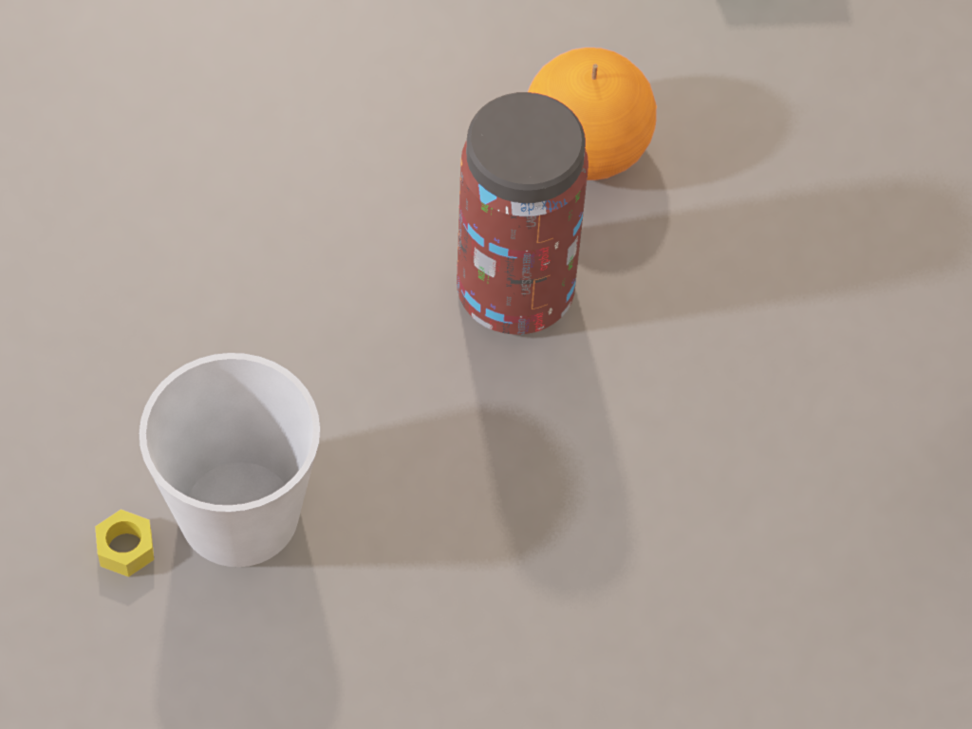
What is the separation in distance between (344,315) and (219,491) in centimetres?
11.7

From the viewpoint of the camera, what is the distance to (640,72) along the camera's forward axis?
1.35 m

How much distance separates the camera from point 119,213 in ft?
4.45

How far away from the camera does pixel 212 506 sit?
3.880 feet

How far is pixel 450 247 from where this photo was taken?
53.26 inches

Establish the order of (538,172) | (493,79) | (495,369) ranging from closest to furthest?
1. (538,172)
2. (495,369)
3. (493,79)

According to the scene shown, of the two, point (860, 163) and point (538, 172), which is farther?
point (860, 163)

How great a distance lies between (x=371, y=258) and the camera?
134.8 centimetres

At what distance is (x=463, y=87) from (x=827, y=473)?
289mm

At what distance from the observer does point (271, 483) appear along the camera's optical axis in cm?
127.8

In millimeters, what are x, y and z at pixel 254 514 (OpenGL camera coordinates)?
(-104, -68, -1193)

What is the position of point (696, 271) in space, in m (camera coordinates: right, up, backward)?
(0.107, 0.047, -1.349)

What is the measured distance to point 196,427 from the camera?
49.24 inches

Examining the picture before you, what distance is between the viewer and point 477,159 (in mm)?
1218

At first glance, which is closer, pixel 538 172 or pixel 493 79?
pixel 538 172

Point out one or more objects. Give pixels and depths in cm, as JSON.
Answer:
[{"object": "jar", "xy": [520, 213], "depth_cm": 122.7}, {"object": "nut", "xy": [119, 528], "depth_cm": 126.1}]

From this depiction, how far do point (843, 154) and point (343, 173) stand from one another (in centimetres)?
26.2

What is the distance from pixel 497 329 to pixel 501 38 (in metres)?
0.19
